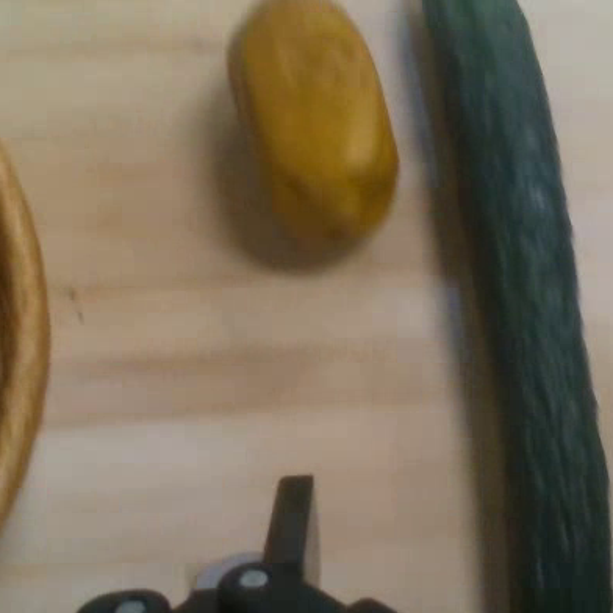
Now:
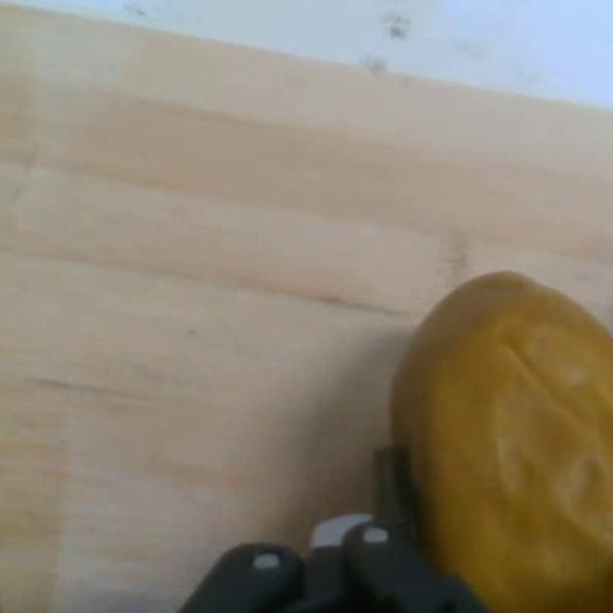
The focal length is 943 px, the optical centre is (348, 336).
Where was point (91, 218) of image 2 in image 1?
[22, 28]
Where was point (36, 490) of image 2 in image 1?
[29, 201]
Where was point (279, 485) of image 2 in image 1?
[186, 170]
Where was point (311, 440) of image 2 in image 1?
[201, 139]
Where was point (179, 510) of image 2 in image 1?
[124, 196]
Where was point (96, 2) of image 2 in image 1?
out of view
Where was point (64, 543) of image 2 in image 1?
[55, 228]
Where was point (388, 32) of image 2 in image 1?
out of view
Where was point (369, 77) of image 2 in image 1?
out of view
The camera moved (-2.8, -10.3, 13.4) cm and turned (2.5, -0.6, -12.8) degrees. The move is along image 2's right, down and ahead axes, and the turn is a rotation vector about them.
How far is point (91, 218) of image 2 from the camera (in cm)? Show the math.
Match in image 1: (22, 28)
Lens distortion: small
With the camera's turn undone = (22, 28) rotated by (-2.5, 0.6, 12.8) degrees = (108, 12)
Shift in y = 12 - 218 = -206 px
Pixels from centre = 12 - 336 = -324 px
Depth = (focal length * move down - pixels from centre * move ahead) / shift = (943 * (-10.3) - (-324) * 13.4) / (-206) = (-9712.9 - (-4341.6)) / (-206) = -5371.3 / (-206) = 26.1 cm
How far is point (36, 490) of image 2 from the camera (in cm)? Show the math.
Match in image 1: (29, 201)
Lens distortion: small
With the camera's turn undone = (29, 201) rotated by (-2.5, 0.6, 12.8) degrees = (75, 177)
Shift in y = 177 - 490 = -313 px
Pixels from centre = 177 - 336 = -159 px
Depth = (focal length * move down - pixels from centre * move ahead) / shift = (943 * (-10.3) - (-159) * 13.4) / (-313) = (-9712.9 - (-2130.6)) / (-313) = -7582.3 / (-313) = 24.2 cm
